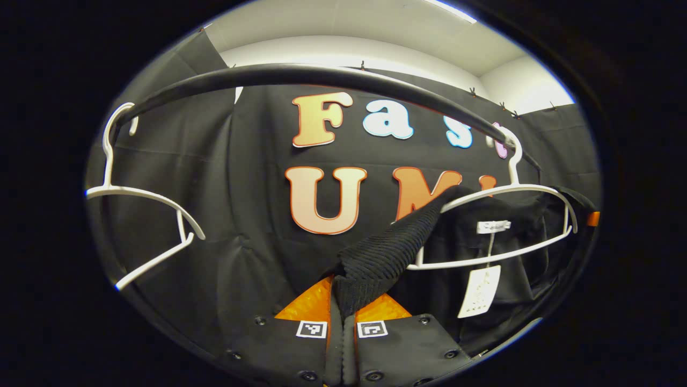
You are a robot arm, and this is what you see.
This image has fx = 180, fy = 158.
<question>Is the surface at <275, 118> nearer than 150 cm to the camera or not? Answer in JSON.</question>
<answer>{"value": true}</answer>
